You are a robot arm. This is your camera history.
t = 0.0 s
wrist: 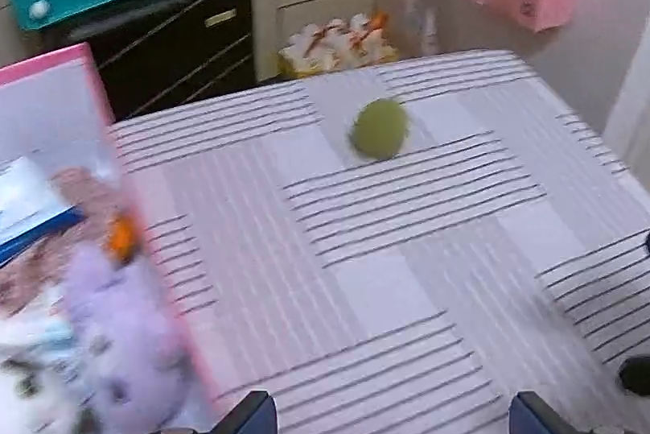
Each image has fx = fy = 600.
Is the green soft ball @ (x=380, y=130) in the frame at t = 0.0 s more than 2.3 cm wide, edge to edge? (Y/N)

Y.

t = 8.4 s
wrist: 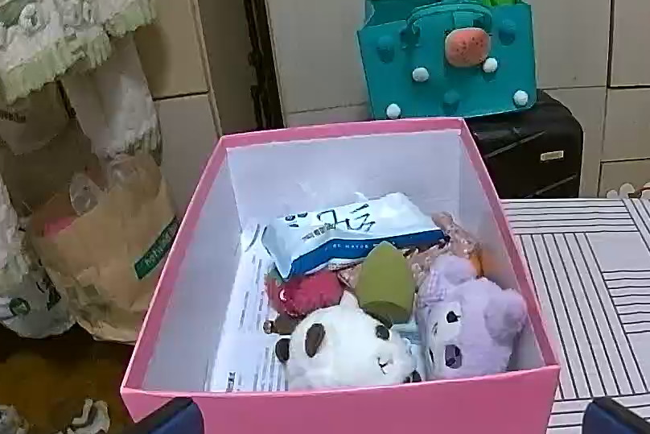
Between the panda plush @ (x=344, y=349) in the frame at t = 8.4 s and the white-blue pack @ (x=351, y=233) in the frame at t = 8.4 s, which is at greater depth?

The white-blue pack.

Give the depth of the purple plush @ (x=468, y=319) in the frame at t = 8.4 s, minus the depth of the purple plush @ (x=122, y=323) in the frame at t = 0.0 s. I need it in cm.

8.9 cm.

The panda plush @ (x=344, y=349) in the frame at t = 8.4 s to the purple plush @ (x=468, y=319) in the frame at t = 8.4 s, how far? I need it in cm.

7.2 cm.

